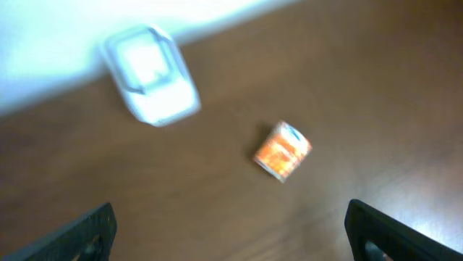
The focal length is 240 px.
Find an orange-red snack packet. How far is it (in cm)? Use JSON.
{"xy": [285, 148], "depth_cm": 34.4}
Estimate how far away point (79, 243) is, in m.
0.07
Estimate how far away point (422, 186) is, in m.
0.37
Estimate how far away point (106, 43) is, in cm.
31.5
